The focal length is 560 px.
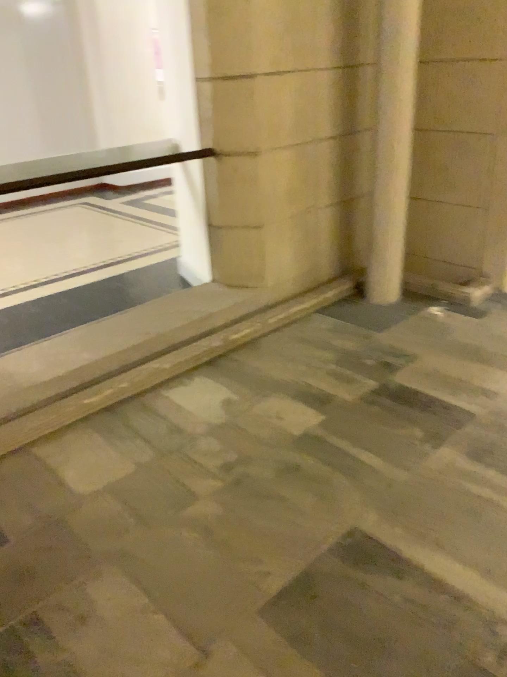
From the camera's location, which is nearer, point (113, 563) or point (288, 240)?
point (113, 563)

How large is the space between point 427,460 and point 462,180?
2.06m

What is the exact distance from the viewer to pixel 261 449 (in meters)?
2.23

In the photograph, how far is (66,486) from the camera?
208 centimetres

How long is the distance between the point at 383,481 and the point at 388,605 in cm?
52

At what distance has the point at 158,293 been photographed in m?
4.16

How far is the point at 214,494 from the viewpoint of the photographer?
6.57 ft

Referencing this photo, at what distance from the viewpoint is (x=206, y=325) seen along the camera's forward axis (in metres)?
3.15

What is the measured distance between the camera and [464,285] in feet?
11.8

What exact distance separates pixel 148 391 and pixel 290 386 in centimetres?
68

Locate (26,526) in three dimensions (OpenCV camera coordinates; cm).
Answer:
(-77, 66, 191)

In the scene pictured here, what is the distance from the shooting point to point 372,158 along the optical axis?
11.8 feet

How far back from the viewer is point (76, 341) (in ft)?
9.62

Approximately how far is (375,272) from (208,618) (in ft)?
7.72

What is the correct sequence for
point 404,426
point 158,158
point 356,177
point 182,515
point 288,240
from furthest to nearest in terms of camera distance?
point 356,177, point 288,240, point 158,158, point 404,426, point 182,515

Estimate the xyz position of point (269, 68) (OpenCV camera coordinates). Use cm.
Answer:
(9, -139, 299)

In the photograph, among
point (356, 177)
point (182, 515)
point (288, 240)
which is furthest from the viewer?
point (356, 177)

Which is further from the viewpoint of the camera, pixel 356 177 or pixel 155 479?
pixel 356 177

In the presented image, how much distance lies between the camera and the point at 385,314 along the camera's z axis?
3.31 m

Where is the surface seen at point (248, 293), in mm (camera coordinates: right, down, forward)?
(-25, -231, 3465)

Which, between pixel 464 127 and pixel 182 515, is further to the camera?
pixel 464 127

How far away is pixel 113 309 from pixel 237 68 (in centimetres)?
184

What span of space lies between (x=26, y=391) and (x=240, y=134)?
174 cm
